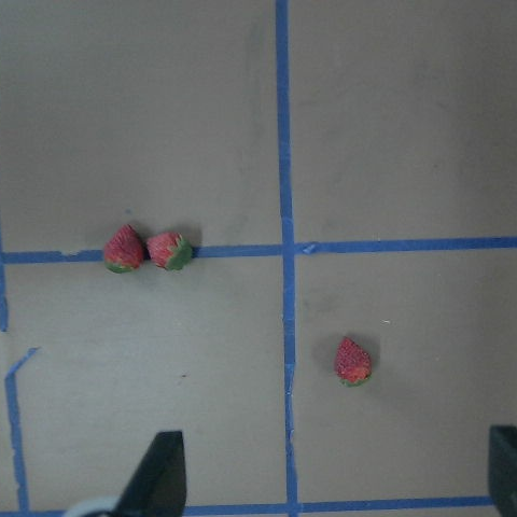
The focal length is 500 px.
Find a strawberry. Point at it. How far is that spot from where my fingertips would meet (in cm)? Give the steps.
Where the fingertips would meet: pixel (333, 440), depth ≈ 16.0 cm
Strawberry: pixel (352, 360), depth ≈ 40.9 cm
Ahead = object depth − fingertip depth = 40.9 − 16.0 = 24.9 cm
Right of the fingertips ≈ 3.4 cm
Down from the fingertips ≈ 2.4 cm
Straight-line distance = √(ahead² + right² + down²) = √(24.9² + 3.4² + 2.4²) = 25.2 cm
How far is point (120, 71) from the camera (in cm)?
39.7
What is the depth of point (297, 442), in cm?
44.5
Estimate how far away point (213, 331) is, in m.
0.430
